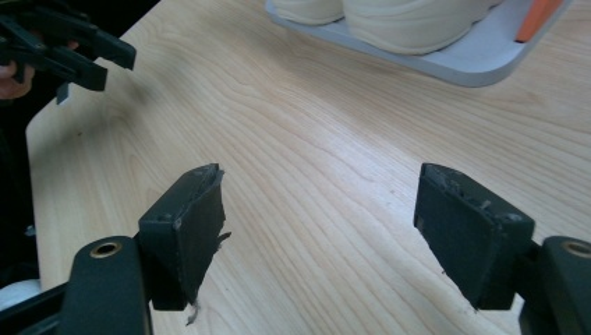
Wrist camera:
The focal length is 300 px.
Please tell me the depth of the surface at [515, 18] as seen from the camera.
18.6 cm.

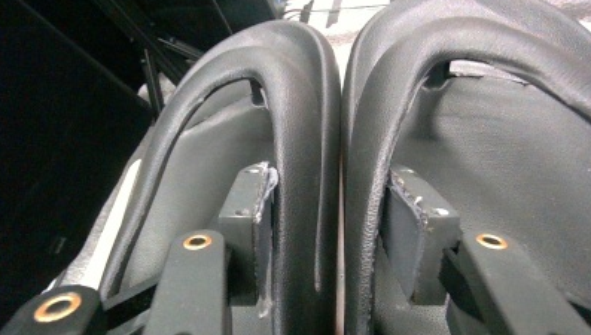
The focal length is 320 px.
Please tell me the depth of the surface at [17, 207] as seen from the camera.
93.0 cm.

